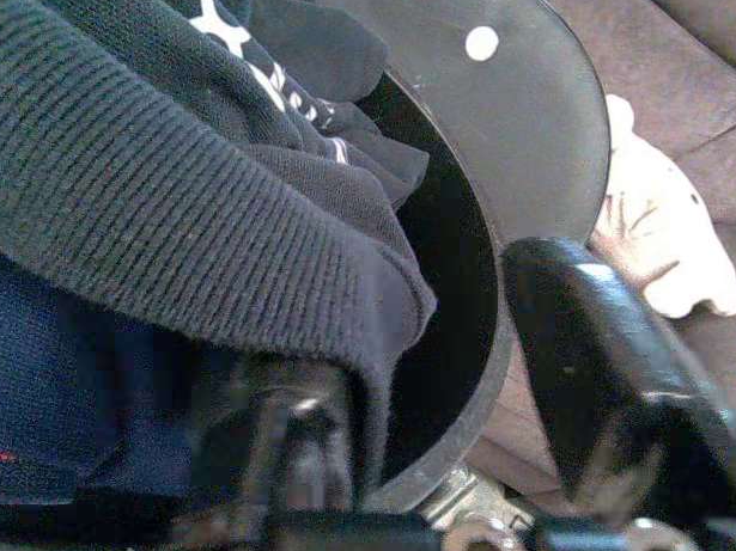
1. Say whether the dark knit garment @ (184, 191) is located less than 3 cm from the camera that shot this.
No
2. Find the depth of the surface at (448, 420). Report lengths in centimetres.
The surface at (448, 420) sits about 17.4 cm away.
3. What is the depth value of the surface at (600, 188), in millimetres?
Roughly 353 mm from the viewpoint.
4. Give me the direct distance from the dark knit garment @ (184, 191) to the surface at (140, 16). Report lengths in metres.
approx 0.044 m
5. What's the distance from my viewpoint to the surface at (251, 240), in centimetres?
It's 6.1 cm away.
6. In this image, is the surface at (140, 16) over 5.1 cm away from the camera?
Yes
